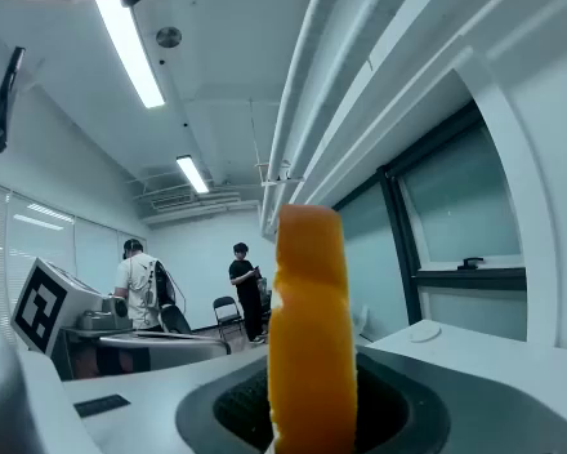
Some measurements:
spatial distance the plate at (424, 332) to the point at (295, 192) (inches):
78.2
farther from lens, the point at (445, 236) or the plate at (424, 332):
point at (445, 236)
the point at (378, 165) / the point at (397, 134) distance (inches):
16.3
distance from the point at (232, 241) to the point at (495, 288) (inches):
183.2
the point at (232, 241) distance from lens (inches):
183.5
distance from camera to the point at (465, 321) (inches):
30.8
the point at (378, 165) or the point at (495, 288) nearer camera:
point at (495, 288)
